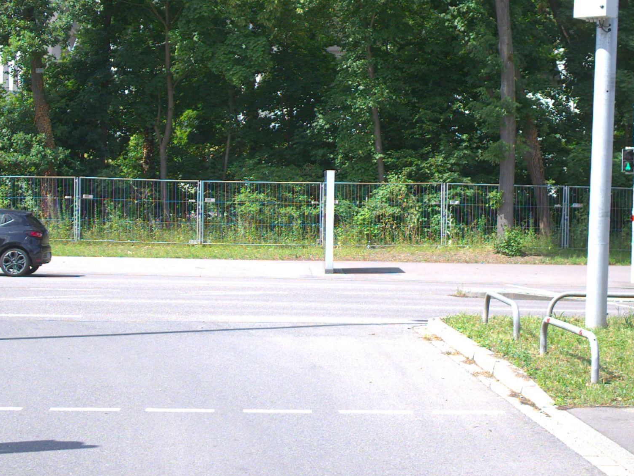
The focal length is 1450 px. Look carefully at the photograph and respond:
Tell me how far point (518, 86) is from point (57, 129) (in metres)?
13.9

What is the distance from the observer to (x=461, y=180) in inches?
1684

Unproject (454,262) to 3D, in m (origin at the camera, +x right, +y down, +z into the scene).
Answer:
(3.58, 0.63, 37.87)

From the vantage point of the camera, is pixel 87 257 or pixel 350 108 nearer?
pixel 87 257

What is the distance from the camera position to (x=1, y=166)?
4469 cm

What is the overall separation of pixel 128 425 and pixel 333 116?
3524 cm

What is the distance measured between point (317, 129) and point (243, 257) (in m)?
9.86

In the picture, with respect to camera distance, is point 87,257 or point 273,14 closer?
point 87,257

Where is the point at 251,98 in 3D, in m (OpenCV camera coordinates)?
(-2.05, -4.32, 45.33)

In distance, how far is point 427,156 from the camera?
143ft

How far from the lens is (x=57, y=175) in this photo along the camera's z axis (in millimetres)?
43398

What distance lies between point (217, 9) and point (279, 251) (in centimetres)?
723

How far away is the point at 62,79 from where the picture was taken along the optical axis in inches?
1813

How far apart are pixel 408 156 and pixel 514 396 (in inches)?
1270

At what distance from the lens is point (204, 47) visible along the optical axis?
4483 centimetres

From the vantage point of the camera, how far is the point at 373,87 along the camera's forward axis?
43.0 meters

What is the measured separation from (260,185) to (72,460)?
35.0m

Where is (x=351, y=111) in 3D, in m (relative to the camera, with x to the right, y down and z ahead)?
(1.04, -3.77, 43.74)

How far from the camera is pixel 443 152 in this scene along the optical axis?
4350 centimetres

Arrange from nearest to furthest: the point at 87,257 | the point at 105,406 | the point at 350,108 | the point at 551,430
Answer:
1. the point at 551,430
2. the point at 105,406
3. the point at 87,257
4. the point at 350,108

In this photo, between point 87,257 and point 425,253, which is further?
point 425,253

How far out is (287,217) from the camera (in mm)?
42809

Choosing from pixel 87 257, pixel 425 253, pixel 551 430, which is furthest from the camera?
pixel 425 253
